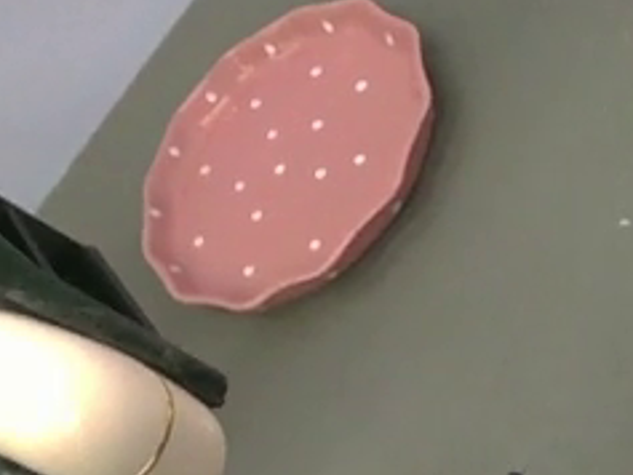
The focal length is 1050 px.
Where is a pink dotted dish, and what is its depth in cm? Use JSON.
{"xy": [289, 158], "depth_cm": 59.6}
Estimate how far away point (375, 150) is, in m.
0.55
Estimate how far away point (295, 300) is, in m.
0.56
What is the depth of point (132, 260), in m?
0.67
